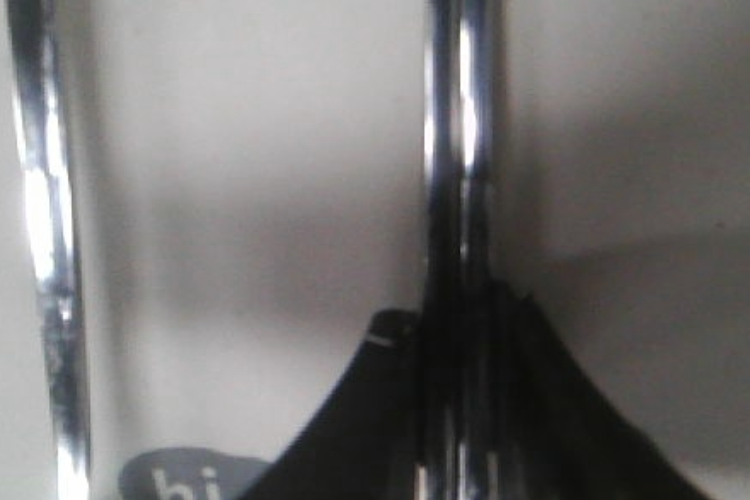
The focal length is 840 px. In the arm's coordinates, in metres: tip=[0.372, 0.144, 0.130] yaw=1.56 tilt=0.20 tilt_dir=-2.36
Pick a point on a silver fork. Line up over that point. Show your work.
Silver fork: at (36, 43)
Spot straight below the gripper: (471, 361)
Gap right in the picture ≈ -0.061 m
Gap up in the picture ≈ 0.046 m
Picture right, in the arm's axes = (cos(yaw), sin(yaw)) = (cos(1.56), sin(1.56)) = (0.011, 1.000)
Picture up, in the arm's axes = (-sin(yaw), cos(yaw)) = (-1.000, 0.011)
Move = gap right · picture right + gap up · picture up = -0.061 · (0.011, 1.000) + 0.046 · (-1.000, 0.011) = (-0.047, -0.060) m
Target = tip + move = (0.372, 0.144) + (-0.047, -0.060) = (0.325, 0.084) m
Distance to move = √((-0.047)² + (-0.060)²) = 0.076 m
Already lined up (within 0.02 m)? 0.076 ≥ 0.02, so no
